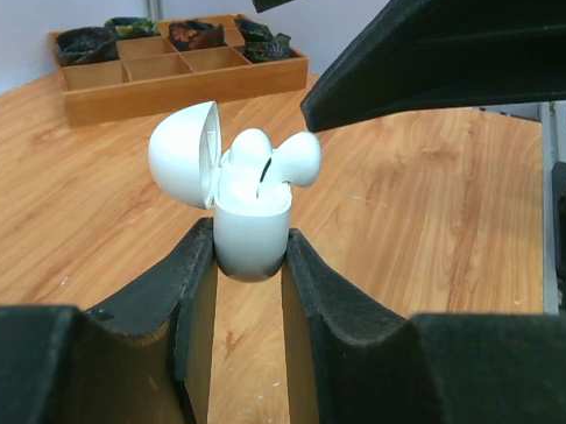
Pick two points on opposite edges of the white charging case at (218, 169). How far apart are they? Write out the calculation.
Physical size ≈ 4.9 cm
Opposite edges: (176, 112), (283, 255)
Size in pixels = √((283 - 176)² + (255 - 112)²) = 179 px
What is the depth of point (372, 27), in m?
0.111
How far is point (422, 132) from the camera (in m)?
0.596
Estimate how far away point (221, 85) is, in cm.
63.5
